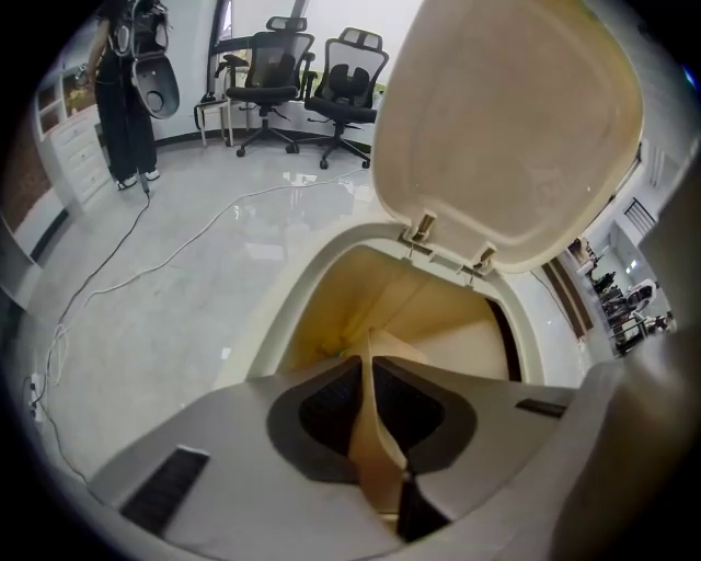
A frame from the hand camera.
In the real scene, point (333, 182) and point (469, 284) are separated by 0.962 m, point to point.
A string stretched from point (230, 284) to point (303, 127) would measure 1.640 m.
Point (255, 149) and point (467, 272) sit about 1.558 m from each other.
